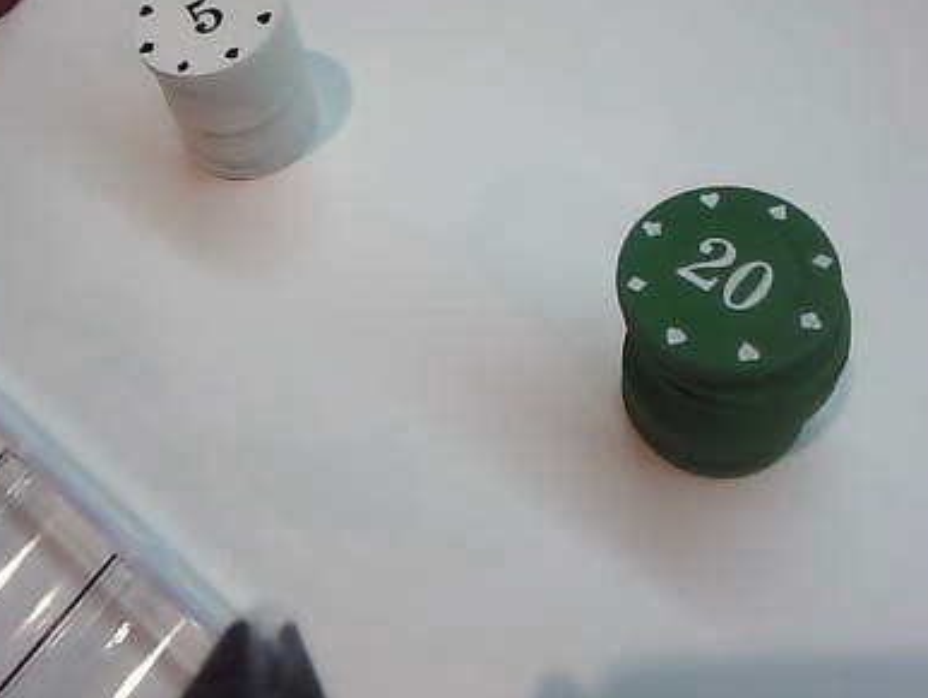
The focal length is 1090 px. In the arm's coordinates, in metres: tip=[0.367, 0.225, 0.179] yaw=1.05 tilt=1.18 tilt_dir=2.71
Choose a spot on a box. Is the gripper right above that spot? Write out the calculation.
Box: at (18, 566)
Spot straight below the gripper: below the picture
Error right in the picture ~ -0.103 m
Error up in the picture ~ 0.051 m
Picture right, in the arm's axes = (cos(yaw), sin(yaw)) = (cos(1.05), sin(1.05)) = (0.498, 0.867)
Picture up, in the arm's axes = (-sin(yaw), cos(yaw)) = (-0.867, 0.498)
Move = error right * picture right + error up * picture up = -0.103 * (0.498, 0.867) + 0.051 * (-0.867, 0.498) = (-0.096, -0.064) m
Target = tip + move = (0.367, 0.225) + (-0.096, -0.064) = (0.271, 0.161) m
Distance to move = sqrt((-0.096)**2 + (-0.064)**2) = 0.115 m
Lined up (within 0.02 m)? 0.115 >= 0.02, so no
